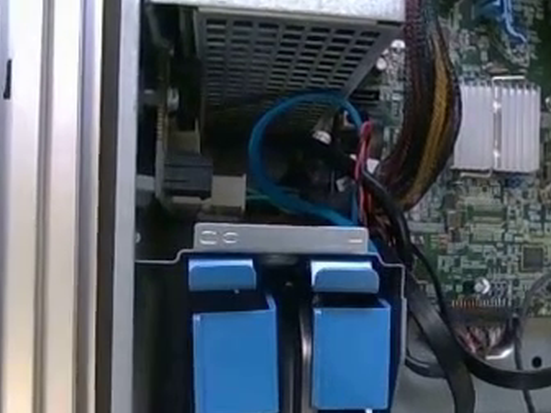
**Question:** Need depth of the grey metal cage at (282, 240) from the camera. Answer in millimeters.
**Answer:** 164 mm

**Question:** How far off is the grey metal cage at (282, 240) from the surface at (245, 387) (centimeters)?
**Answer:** 3.8 cm

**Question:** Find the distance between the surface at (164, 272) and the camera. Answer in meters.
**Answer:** 0.165 m

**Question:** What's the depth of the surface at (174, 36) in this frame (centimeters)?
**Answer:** 17.9 cm

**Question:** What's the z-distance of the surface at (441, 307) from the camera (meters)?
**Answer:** 0.299 m

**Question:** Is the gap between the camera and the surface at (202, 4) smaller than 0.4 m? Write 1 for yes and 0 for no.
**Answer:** 1

